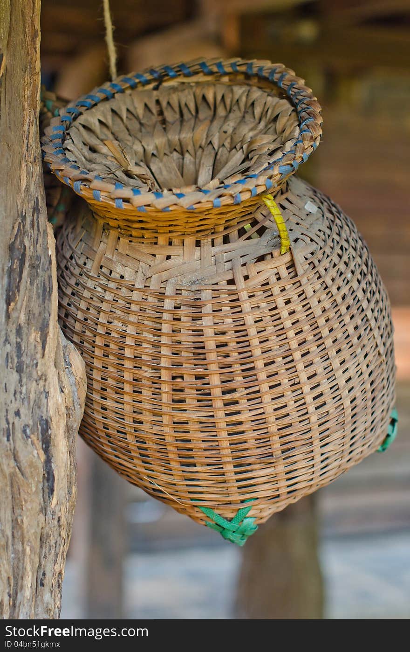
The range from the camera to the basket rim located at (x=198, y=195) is 60.2 centimetres.
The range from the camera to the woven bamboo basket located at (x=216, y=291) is 63.1 centimetres.
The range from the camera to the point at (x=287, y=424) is 64.1 centimetres.
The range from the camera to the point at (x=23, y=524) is 63.3 centimetres.
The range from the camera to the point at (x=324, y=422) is 65.3 centimetres.
